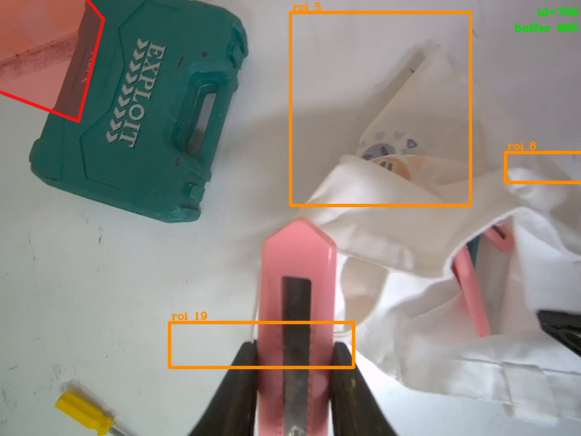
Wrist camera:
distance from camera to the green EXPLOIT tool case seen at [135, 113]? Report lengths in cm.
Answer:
Looks like 27.7 centimetres.
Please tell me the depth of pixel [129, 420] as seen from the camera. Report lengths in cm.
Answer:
30.2 centimetres.
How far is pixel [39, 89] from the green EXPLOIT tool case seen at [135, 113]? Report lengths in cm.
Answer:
Best guess: 19.9 centimetres.
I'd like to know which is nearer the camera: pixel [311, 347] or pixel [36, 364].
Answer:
The nearer one is pixel [311, 347].
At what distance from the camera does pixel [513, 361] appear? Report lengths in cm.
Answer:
About 17.7 centimetres.
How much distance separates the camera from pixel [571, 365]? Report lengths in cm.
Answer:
It's about 16.9 centimetres away.
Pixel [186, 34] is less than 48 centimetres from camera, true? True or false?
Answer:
True.
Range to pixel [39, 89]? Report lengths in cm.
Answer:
The depth is 34.4 centimetres.
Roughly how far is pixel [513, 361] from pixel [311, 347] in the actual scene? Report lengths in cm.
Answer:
About 19.4 centimetres apart.
